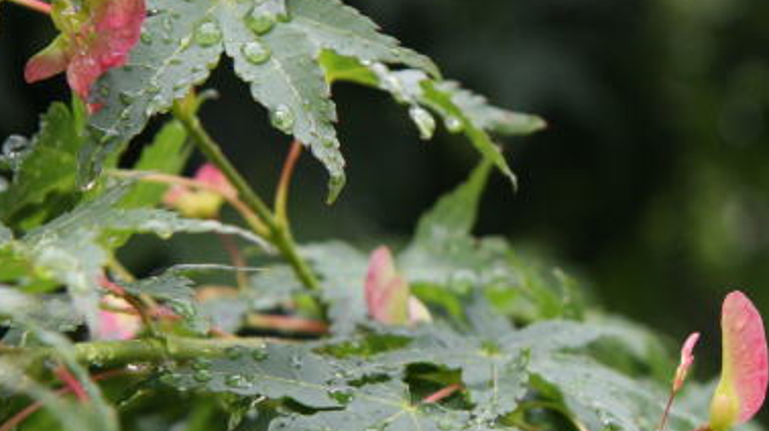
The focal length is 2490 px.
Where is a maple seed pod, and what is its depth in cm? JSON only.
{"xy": [739, 364], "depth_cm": 30.5}
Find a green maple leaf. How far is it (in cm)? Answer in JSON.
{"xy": [257, 55], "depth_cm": 31.0}
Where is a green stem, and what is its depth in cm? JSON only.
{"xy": [76, 352], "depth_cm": 29.7}
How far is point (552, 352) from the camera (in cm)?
33.8
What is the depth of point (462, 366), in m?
0.324
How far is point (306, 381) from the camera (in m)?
0.312
